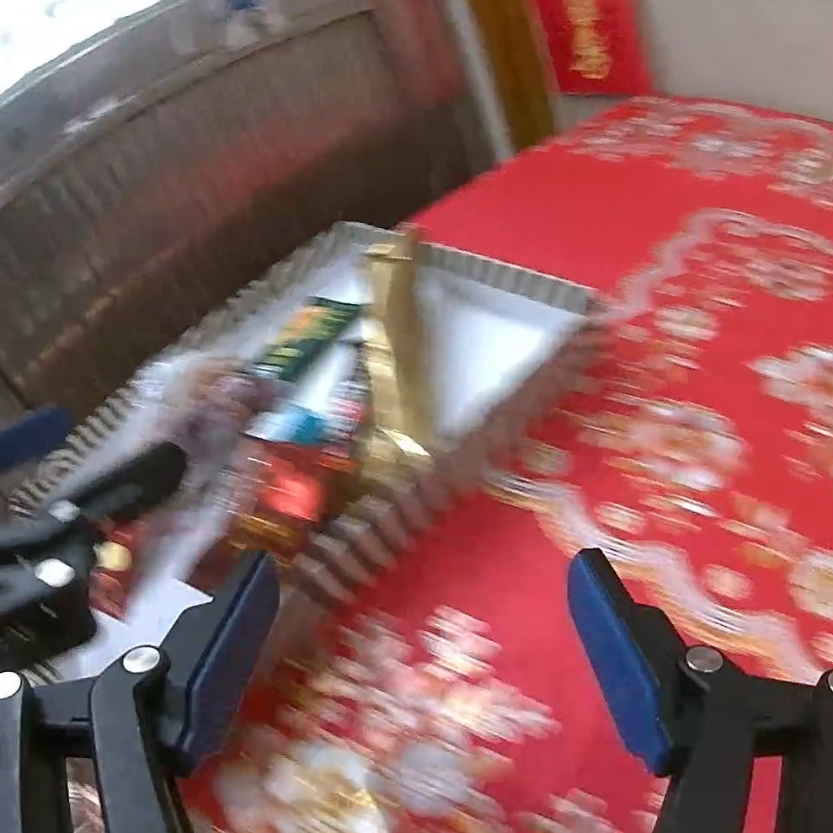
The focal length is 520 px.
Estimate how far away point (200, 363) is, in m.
0.288
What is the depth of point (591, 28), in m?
0.524
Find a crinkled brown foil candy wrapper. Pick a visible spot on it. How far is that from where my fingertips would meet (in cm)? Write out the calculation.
Where the fingertips would meet: at (426, 560), depth ~ 12.9 cm
Crinkled brown foil candy wrapper: at (402, 436), depth ~ 22.2 cm
Ahead = object depth - fingertip depth = 22.2 - 12.9 = 9.3 cm
Right of the fingertips ~ -1.0 cm
Down from the fingertips ~ -2.8 cm
Total distance = sqrt(ahead**2 + right**2 + down**2) = sqrt(9.3**2 + (-1.0)**2 + (-2.8)**2) = 9.8 cm
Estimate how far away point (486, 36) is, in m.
0.571
